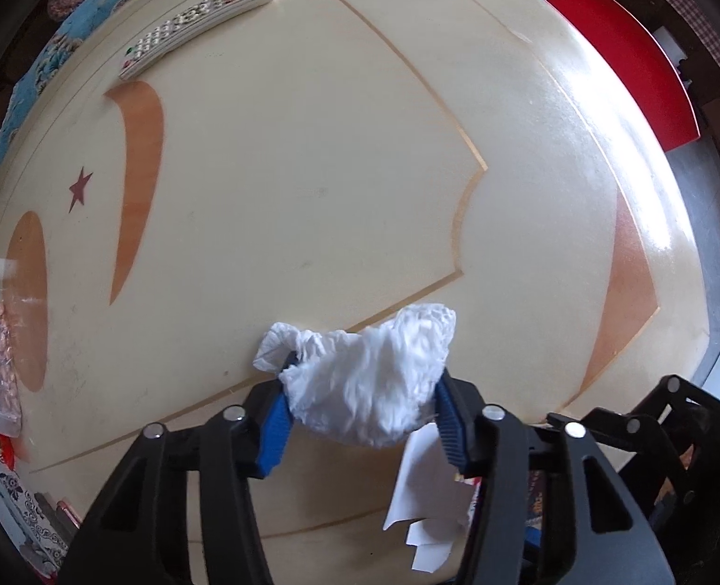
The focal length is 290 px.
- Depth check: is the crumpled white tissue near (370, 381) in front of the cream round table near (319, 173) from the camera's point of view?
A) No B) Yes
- B)
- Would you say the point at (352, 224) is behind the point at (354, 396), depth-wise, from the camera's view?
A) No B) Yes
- B)
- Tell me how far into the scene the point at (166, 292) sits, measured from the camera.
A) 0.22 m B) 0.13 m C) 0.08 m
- B)
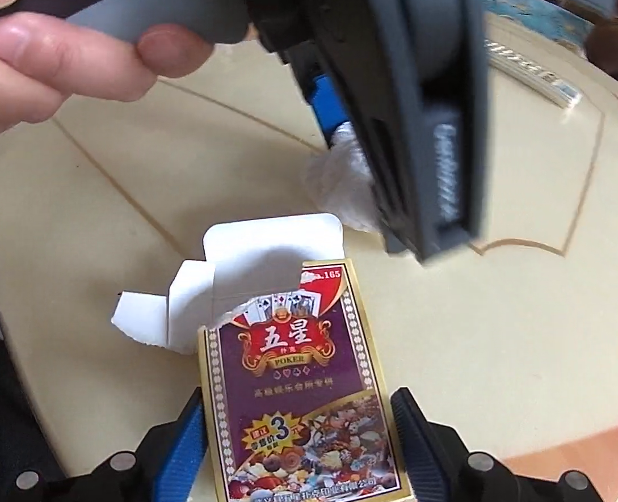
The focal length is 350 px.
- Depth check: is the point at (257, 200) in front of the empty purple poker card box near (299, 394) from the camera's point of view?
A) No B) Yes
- A)
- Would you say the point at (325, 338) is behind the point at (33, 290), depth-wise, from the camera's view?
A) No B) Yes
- A)
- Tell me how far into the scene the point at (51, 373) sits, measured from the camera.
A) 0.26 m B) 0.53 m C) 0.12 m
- C)
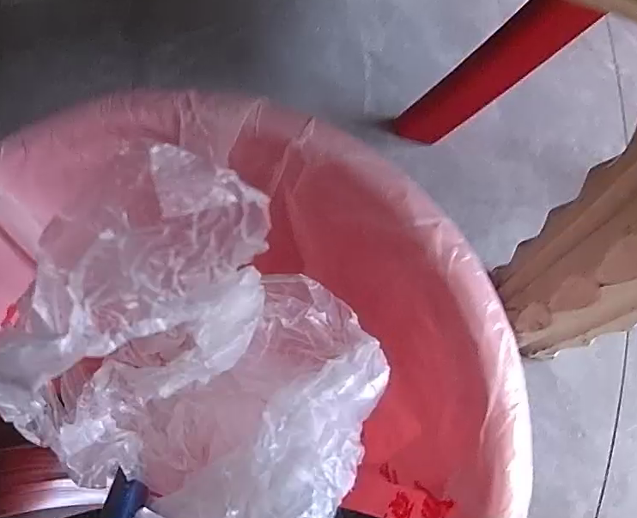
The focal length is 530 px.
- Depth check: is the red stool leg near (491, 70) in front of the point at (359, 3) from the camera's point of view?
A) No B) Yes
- B)
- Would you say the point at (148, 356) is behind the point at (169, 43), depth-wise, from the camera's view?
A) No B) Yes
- A)
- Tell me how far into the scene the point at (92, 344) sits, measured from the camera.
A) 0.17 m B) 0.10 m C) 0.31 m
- B)
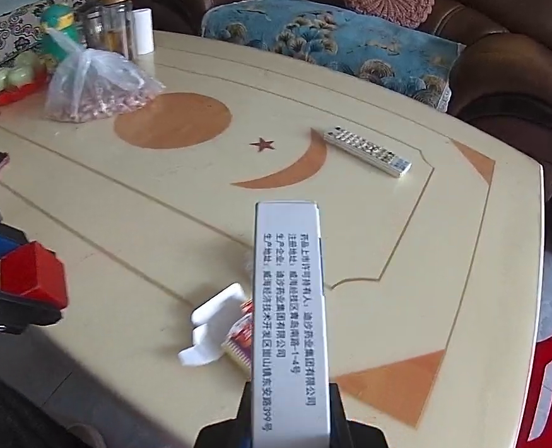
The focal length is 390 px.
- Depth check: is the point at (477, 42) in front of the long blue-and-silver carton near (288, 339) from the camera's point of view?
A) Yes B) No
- B)
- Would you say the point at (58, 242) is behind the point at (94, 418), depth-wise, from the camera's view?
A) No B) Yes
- A)
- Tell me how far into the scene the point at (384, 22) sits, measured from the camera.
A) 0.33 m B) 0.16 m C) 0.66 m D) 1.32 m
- D)
